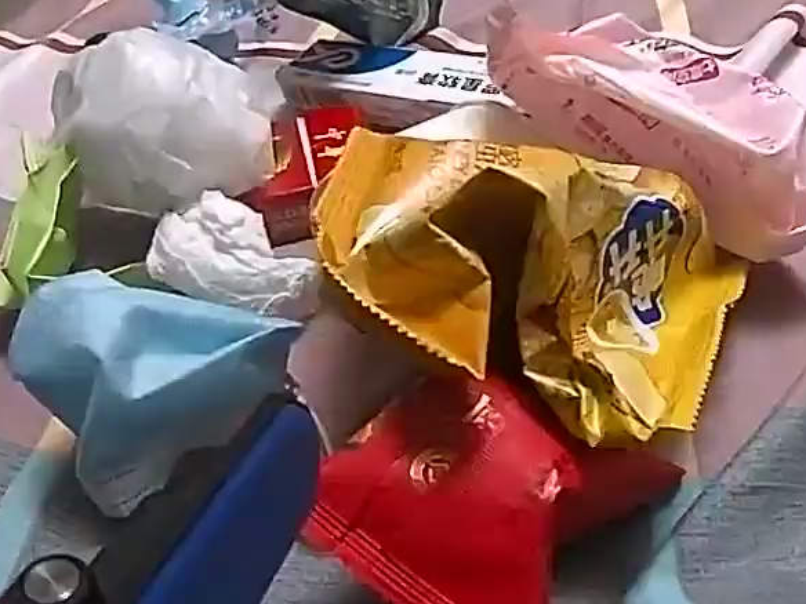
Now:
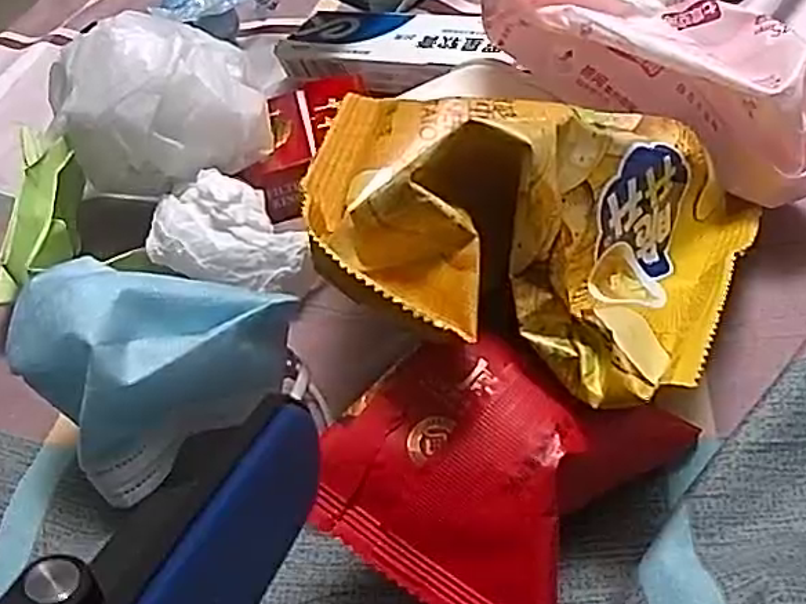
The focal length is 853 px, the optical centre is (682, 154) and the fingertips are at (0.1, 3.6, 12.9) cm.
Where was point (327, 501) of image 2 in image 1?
[329, 522]
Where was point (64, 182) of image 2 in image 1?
[65, 191]
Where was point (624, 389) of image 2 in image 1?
[622, 430]
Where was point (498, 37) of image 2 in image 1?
[502, 81]
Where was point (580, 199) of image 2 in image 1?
[585, 247]
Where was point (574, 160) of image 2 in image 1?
[583, 210]
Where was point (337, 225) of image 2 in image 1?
[348, 257]
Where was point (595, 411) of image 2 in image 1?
[592, 450]
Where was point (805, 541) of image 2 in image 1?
[785, 580]
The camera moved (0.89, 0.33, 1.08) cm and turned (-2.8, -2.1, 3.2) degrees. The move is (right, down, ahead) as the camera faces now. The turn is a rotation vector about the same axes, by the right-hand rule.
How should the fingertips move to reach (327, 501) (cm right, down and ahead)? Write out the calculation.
Match in image 1: (329, 522)
Lens distortion: large, but it mostly cancels out here
Corrected for the turn = (329, 522) rotated by (2.8, 2.1, -3.2) degrees = (391, 486)
Disparity in x = 391 − 327 = 64 px
Pixels from centre = 391 − 682 = -291 px
Depth = (focal length × move right − pixels from centre × move ahead) / disparity = (853 × 0.89 − (-291) × 1.08) / 64 = (759.17 − (-314.28)) / 64 = 1073.45 / 64 = 16.8 cm
Right of the camera ≈ -7.9 cm
Down from the camera ≈ 7.7 cm
From the fingertips = (right, down, depth) − fingertips = (-7.9, 7.7, 16.8) − (0.1, 3.6, 12.9) = (-8.0, 4.1, 3.9) cm
Between the fingers? no
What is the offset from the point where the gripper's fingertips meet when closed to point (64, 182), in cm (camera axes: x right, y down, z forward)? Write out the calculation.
Match in image 1: (65, 191)
Lens distortion: too large to triangulate
Depth by eye ≈ 24.3 cm
Right of the camera ≈ -21.8 cm
Down from the camera ≈ 1.0 cm
From the fingertips = (right, down, depth) − fingertips = (-21.8, 1.0, 24.3) − (0.1, 3.6, 12.9) = (-21.9, -2.6, 11.4) cm
Between the fingers? no
